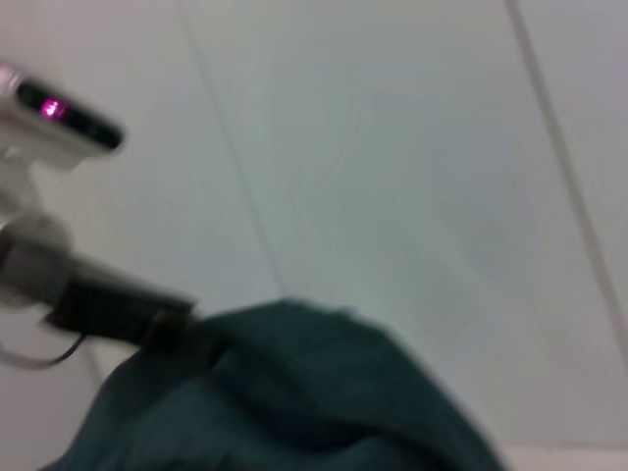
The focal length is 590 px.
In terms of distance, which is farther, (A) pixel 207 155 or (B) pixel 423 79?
(A) pixel 207 155

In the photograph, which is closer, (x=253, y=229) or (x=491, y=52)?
(x=491, y=52)

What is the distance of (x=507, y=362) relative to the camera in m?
0.491

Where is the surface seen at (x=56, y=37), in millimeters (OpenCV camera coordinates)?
(-398, -301, 904)

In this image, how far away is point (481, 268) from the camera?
479mm

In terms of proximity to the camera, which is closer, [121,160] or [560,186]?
[560,186]

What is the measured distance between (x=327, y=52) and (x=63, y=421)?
1.087 metres

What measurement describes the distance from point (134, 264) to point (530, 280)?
660 millimetres

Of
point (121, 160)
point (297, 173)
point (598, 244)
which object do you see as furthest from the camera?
point (121, 160)

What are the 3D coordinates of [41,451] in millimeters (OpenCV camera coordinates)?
(-581, 447, 1250)

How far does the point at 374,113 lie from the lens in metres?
0.502

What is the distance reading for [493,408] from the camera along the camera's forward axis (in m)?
0.519

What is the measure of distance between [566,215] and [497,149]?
6.7 centimetres

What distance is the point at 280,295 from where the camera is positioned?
26.83 inches

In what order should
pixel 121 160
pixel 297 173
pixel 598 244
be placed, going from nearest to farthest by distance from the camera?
pixel 598 244
pixel 297 173
pixel 121 160

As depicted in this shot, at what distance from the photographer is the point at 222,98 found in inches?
25.44

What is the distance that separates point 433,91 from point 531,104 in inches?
3.06

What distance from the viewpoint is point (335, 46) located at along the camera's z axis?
509 mm

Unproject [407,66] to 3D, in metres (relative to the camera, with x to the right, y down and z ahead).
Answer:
(0.068, -0.133, 0.464)

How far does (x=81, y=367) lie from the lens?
130.4 centimetres

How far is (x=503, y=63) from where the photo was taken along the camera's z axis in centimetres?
41.0

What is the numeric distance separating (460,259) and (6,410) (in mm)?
1110

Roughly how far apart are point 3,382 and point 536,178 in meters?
1.188
